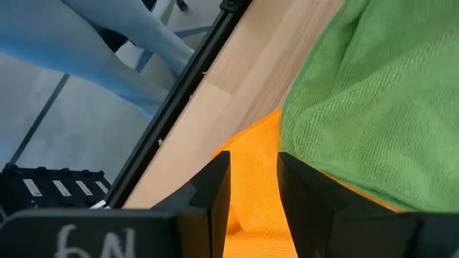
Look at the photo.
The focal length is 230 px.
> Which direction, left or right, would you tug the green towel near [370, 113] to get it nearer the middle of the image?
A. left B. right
A
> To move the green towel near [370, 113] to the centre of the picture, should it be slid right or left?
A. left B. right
A
